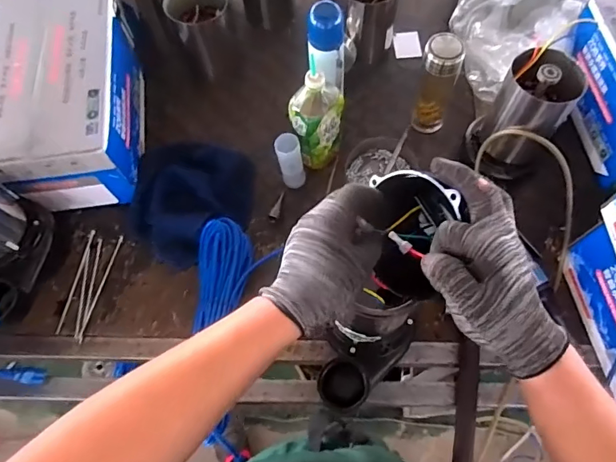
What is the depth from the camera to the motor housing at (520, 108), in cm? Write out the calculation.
Edge pixels: (565, 52), (484, 173)
True size across the view ≈ 26.5 cm
Size in the image = sqrt((565 - 484)^2 + (173 - 52)^2) = 146 px
Focal length ≈ 440 px
Depth = focal length * true size / size in the image = 440 * 26.5 / 146 = 79.9 cm
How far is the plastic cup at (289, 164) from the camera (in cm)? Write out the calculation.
Edge pixels: (284, 132), (295, 189)
True size across the view ≈ 10.9 cm
Size in the image = sqrt((295 - 284)^2 + (189 - 132)^2) = 58 px
Depth = focal length * true size / size in the image = 440 * 10.9 / 58 = 82.7 cm
